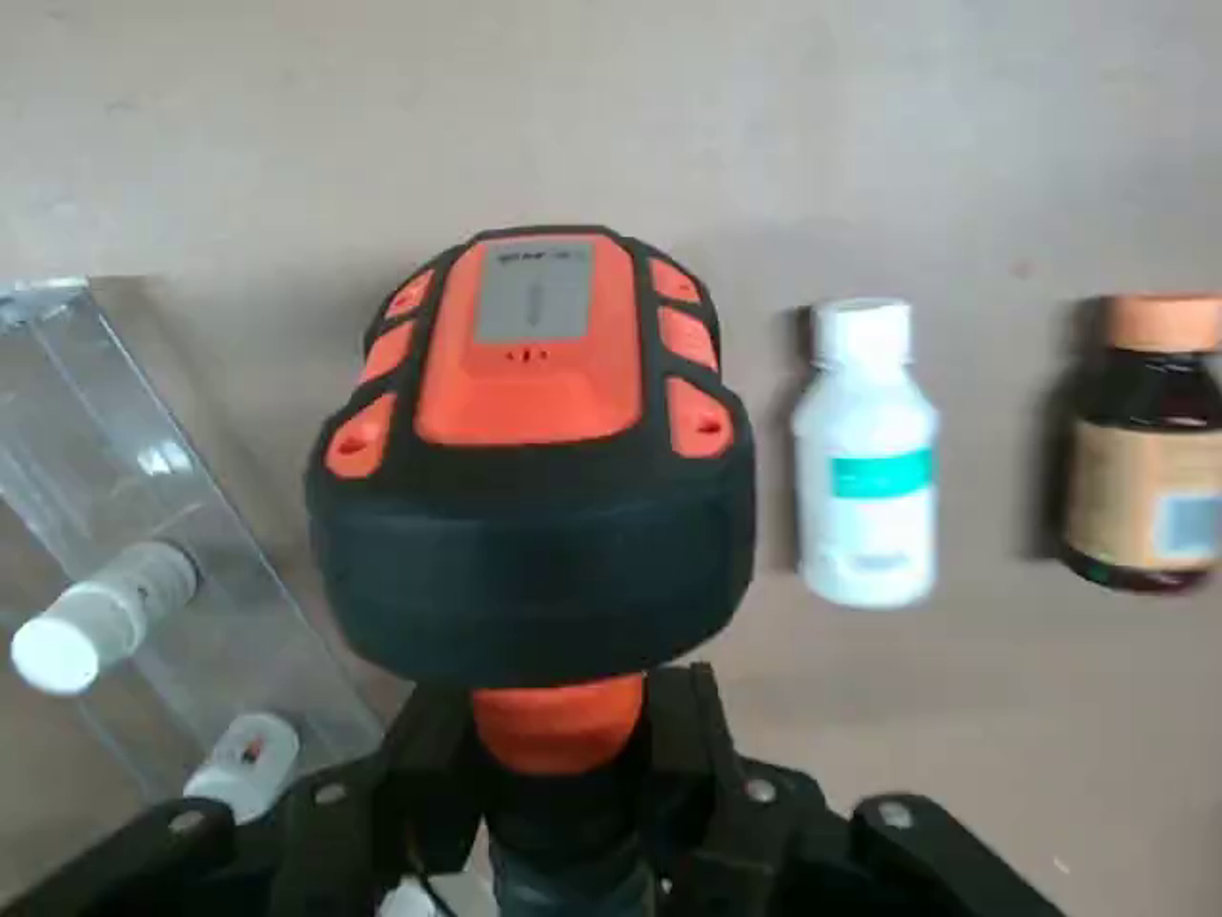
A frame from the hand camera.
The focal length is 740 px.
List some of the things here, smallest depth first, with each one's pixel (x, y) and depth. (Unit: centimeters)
white bottle: [865, 434], 22.8 cm
white bottle: [100, 621], 23.7 cm
brown glass bottle: [1144, 507], 24.0 cm
clear plastic box: [94, 465], 26.6 cm
white bottle: [251, 767], 28.3 cm

